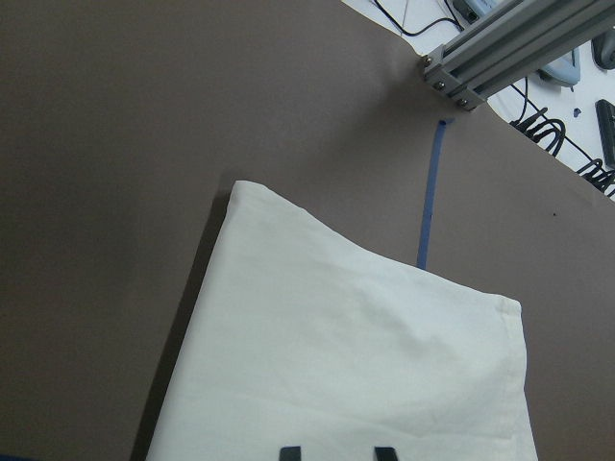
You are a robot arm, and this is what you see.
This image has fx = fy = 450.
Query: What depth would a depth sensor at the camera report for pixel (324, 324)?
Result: 31.0 cm.
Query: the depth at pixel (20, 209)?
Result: 23.2 cm.
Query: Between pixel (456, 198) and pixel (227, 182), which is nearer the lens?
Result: Pixel (227, 182).
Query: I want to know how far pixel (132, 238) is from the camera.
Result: 25.8 cm.
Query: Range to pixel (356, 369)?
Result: 31.4 cm.
